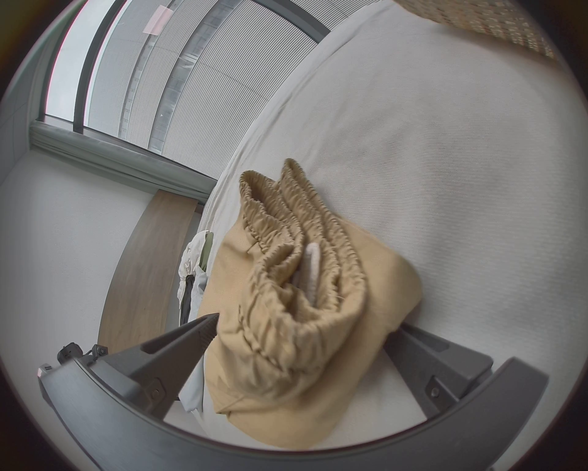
(1) For this image, is the camera closer to the point at [279, 214] or not, when compared with the point at [380, 178]?
A: Yes B: No
Solution: B: No
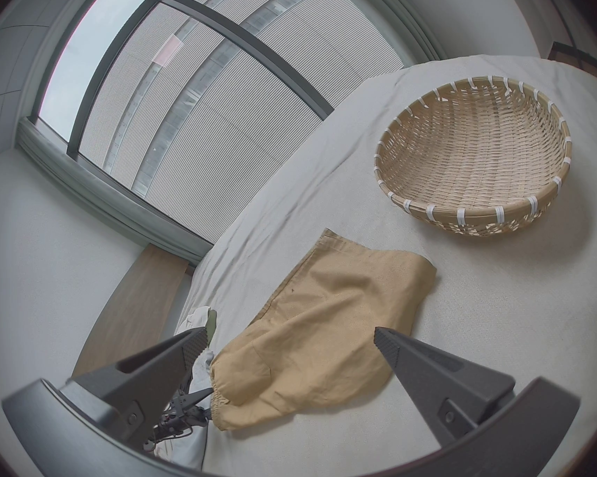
(2) For this image, is the camera closer to the point at [377, 205] or not, when compared with the point at [315, 188]?
A: No B: Yes
Solution: B: Yes
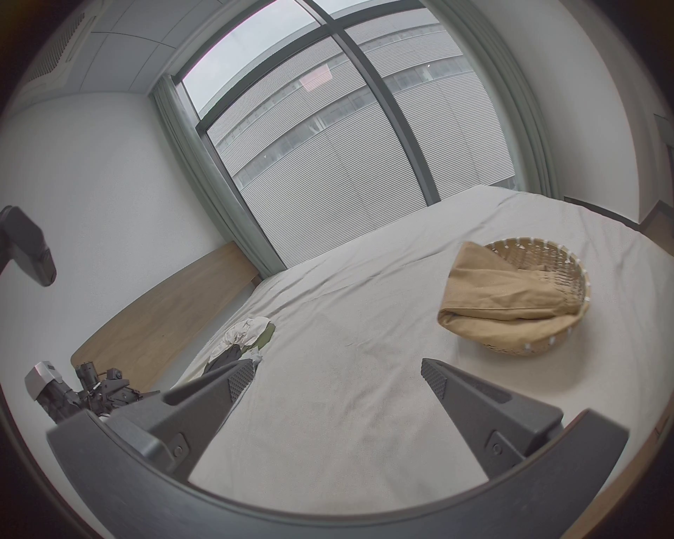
(3) For this image, is the camera closer to the point at [189, 327] or not, when compared with the point at [236, 288]?
A: No B: Yes
Solution: B: Yes
